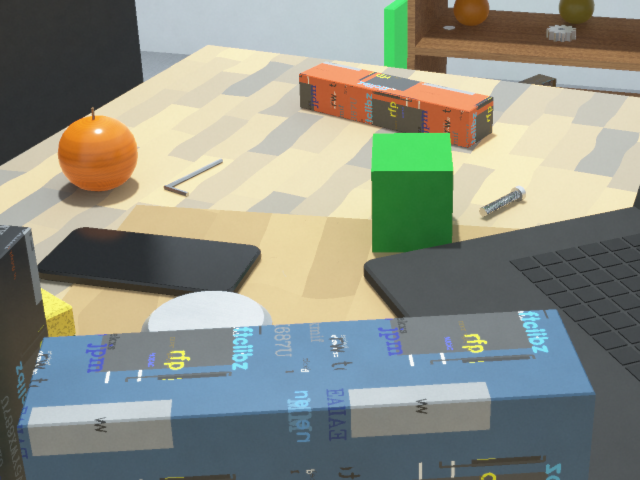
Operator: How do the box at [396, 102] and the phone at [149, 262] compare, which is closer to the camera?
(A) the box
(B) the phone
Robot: B
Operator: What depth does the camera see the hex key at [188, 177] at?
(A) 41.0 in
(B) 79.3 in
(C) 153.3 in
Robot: A
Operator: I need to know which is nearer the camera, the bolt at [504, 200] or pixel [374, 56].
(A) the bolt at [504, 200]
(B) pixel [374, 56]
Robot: A
